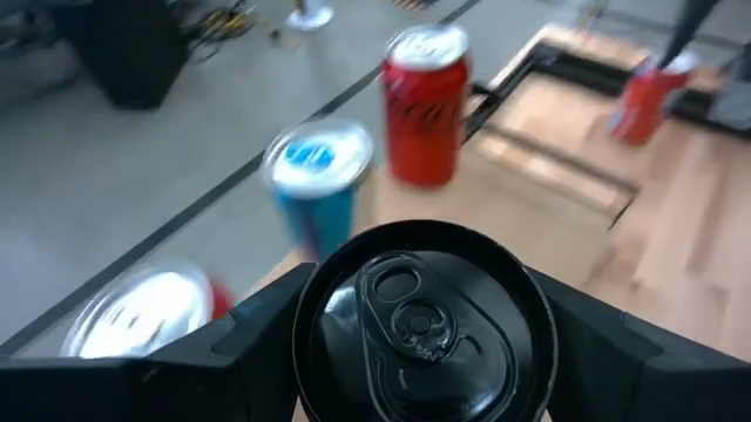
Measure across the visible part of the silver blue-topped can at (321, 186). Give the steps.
Actual size ≈ 4.8 cm
Endpoints: (281, 207), (371, 161)
Size in the image = sqrt((371 - 281)^2 + (207 - 161)^2) = 101 px
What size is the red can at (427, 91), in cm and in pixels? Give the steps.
Actual size ≈ 12.5 cm
Endpoints: (427, 25), (427, 185)
Size in the image = 185 - 25 = 160 px
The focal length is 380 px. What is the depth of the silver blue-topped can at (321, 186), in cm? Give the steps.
Depth = focal length * actual size / size in the image = 380 * 4.8 / 101 = 18.1 cm
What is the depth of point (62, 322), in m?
1.339
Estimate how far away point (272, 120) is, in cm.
194.9
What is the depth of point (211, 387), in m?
0.051
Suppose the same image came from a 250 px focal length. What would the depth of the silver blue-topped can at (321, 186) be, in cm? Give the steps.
Depth = focal length * actual size / size in the image = 250 * 4.8 / 101 = 11.9 cm
